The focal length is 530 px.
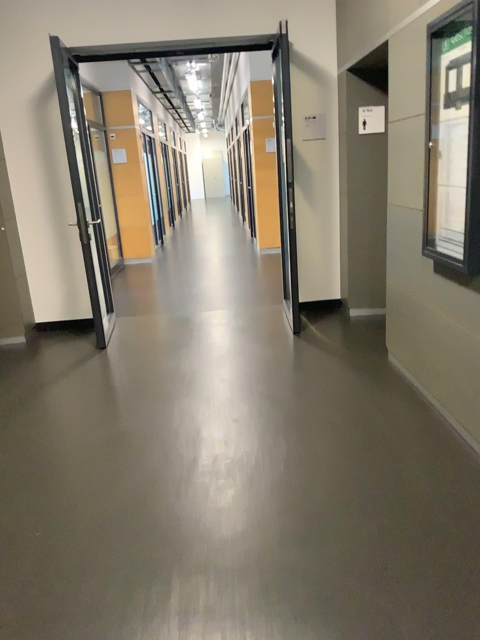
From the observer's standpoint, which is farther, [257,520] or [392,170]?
[392,170]

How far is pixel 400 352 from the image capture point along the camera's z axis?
11.6 ft

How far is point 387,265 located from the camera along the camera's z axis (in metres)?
3.68

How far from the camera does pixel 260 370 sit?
149 inches

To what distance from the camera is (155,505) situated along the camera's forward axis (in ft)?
7.70

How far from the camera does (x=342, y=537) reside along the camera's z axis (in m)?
2.07

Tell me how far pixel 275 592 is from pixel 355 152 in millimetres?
3756

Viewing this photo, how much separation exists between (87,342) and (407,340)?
9.09 feet

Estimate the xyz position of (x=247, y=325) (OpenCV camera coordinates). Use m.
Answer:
(0.06, 0.06, 4.80)

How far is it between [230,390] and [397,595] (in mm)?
1877

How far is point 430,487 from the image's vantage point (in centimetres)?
234

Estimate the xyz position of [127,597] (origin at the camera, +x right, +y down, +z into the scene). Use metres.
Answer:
(-0.39, 0.97, 1.84)

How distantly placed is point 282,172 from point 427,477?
102 inches

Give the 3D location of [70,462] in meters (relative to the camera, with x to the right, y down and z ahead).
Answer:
(-0.88, 0.74, 2.73)

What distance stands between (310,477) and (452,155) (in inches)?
64.1

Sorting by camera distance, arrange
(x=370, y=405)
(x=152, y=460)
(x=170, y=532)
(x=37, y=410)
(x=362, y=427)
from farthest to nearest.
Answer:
(x=37, y=410) → (x=370, y=405) → (x=362, y=427) → (x=152, y=460) → (x=170, y=532)

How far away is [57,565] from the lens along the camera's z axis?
2020 mm

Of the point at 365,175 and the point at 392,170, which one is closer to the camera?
the point at 392,170

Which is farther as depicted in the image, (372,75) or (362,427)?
(372,75)

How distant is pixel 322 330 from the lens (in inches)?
179

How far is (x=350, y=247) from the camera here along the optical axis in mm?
4793

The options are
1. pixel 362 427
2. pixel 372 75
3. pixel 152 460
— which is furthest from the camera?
pixel 372 75

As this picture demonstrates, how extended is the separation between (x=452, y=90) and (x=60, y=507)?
257 centimetres
